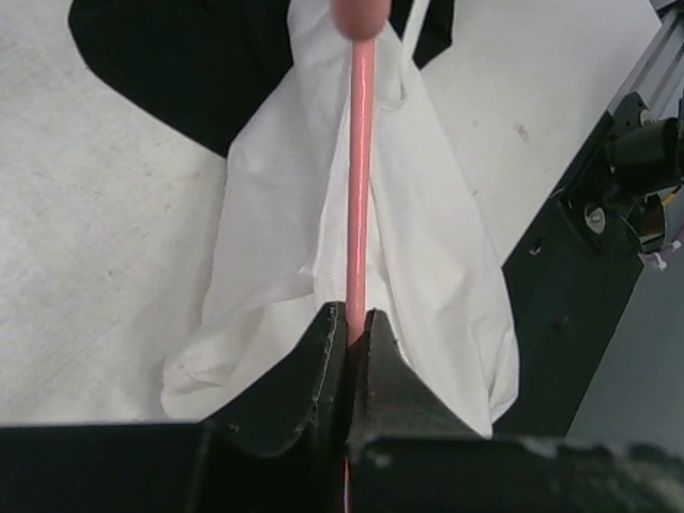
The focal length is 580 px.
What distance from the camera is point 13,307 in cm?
26.2

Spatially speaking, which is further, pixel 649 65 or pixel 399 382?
pixel 649 65

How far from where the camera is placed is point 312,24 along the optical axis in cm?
31.8

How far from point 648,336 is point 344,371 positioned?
1.712ft

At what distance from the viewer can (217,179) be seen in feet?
1.060

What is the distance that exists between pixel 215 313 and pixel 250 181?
2.84 inches

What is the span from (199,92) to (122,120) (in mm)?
45

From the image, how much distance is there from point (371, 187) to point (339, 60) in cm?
8.1

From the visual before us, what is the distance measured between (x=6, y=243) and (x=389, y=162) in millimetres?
215

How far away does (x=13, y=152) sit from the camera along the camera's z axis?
27.2 cm

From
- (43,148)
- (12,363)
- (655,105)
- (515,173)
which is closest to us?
(12,363)

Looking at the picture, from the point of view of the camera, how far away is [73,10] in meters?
0.295

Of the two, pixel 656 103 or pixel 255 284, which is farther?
pixel 656 103

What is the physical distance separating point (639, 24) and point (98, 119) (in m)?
0.598

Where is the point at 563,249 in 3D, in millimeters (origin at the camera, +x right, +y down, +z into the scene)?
(190, -6, 483)

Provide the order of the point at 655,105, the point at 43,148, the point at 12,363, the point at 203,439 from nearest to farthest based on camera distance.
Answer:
the point at 203,439
the point at 12,363
the point at 43,148
the point at 655,105

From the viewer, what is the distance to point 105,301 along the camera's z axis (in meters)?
0.283

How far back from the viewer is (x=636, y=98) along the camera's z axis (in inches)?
23.04

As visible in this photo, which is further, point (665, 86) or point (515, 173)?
point (665, 86)

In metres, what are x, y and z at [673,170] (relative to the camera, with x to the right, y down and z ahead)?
(0.285, -0.074, 0.476)

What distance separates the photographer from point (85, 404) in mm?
271

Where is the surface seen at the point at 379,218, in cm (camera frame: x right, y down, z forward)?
(2.4, -2.4, 35.8)

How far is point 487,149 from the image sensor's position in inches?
17.70
